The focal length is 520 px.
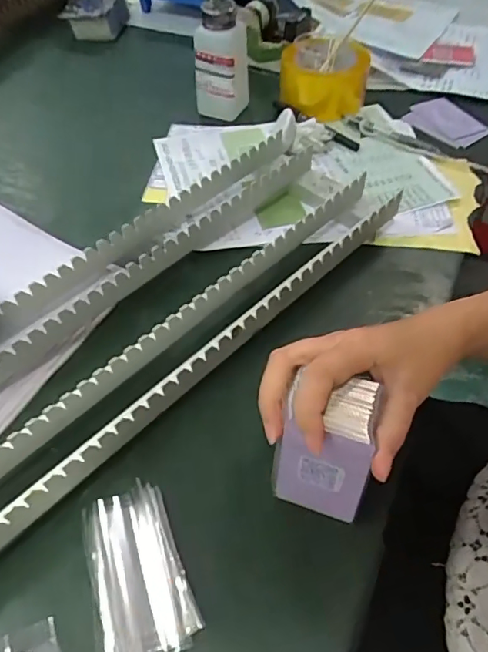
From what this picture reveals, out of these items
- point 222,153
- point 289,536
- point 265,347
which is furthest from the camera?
point 222,153

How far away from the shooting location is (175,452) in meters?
0.374

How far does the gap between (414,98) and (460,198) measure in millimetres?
204

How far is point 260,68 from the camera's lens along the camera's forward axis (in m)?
0.697

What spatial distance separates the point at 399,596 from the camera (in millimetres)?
457

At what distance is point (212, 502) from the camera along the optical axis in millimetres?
356

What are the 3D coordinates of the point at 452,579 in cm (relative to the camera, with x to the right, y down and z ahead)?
(16.7, 20.3, 41.5)

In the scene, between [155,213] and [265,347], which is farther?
[155,213]

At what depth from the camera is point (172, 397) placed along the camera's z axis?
1.239ft

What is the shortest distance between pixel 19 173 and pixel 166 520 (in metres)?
0.431

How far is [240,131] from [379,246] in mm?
242

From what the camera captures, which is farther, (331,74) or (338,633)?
(331,74)

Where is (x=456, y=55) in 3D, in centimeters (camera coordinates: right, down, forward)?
(29.9, -38.0, 72.9)

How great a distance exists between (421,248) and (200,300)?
9.41 inches

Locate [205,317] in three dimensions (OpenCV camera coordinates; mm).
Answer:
(-31, -7, 425)

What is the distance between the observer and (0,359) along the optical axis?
0.390 m

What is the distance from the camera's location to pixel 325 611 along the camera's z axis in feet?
1.053

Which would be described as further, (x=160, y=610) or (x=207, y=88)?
(x=207, y=88)

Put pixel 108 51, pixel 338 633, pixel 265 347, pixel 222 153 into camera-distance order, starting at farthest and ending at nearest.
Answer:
pixel 108 51 → pixel 222 153 → pixel 265 347 → pixel 338 633

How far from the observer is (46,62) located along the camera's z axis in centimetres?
76.1

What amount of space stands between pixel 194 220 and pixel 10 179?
218mm

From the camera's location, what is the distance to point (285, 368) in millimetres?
324

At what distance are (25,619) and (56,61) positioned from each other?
2.409 feet
